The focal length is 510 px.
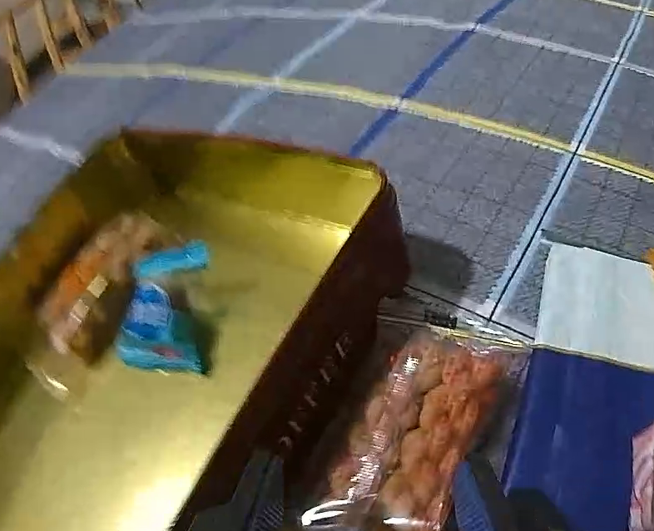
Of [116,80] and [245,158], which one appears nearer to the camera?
[245,158]

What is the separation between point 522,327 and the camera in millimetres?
180

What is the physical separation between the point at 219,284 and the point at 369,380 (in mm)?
88

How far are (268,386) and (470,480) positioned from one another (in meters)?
0.062

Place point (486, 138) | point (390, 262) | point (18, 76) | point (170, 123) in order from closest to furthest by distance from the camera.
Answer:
point (390, 262)
point (486, 138)
point (170, 123)
point (18, 76)

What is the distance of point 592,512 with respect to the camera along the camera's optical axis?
0.119 m

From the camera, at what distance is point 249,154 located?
21.8 cm

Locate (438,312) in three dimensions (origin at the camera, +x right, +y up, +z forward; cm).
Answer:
(4.3, -1.8, 19.3)

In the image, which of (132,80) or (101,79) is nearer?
(132,80)

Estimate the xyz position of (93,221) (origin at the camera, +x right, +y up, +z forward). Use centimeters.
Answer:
(-12.9, 2.7, 26.3)

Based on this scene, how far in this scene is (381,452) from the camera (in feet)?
0.474

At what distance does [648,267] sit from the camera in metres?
0.162

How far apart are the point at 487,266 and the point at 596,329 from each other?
0.056 metres

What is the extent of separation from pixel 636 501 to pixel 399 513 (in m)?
0.067

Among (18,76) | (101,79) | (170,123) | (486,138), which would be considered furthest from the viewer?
(18,76)

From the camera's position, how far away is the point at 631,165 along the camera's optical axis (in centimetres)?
21.7

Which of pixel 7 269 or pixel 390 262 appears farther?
pixel 7 269

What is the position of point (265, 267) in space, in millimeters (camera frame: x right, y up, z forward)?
(-27, -1, 229)

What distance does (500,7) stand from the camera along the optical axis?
34.7 centimetres

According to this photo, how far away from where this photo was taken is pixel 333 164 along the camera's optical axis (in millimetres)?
192

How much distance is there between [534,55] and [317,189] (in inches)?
7.55

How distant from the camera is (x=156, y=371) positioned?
8.31 inches

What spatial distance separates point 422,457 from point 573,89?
234 millimetres
